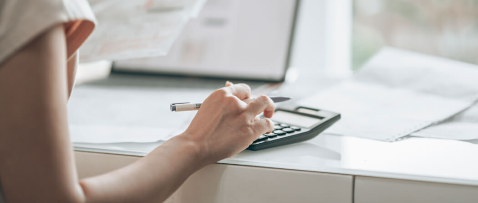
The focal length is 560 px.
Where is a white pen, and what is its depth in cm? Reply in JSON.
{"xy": [198, 105], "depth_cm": 66.0}
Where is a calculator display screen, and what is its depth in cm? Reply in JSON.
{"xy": [294, 119], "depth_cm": 71.9}
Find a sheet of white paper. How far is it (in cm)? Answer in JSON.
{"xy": [382, 110], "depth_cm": 79.9}
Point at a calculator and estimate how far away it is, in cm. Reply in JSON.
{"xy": [295, 126], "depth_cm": 69.8}
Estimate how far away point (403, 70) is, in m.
0.931
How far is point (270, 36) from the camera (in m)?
1.044
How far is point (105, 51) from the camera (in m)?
0.867
